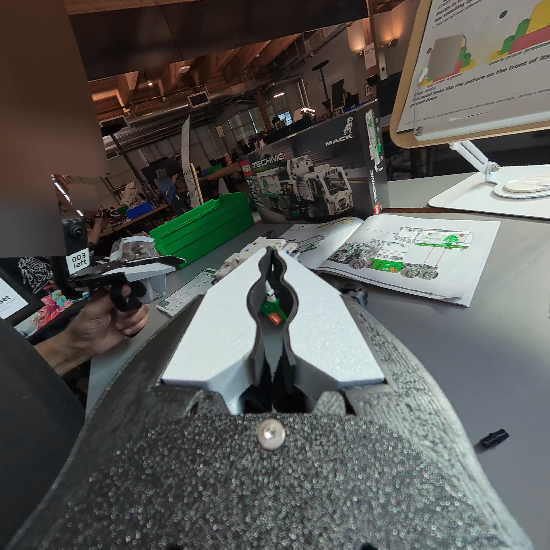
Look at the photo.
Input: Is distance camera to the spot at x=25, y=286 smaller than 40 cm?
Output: no
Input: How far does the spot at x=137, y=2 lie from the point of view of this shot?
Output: 302.7 cm
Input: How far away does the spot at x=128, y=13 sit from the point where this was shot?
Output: 306.1 cm
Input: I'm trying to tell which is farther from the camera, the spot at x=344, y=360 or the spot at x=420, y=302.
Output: the spot at x=420, y=302
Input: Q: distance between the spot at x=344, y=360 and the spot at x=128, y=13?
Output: 500.3 cm
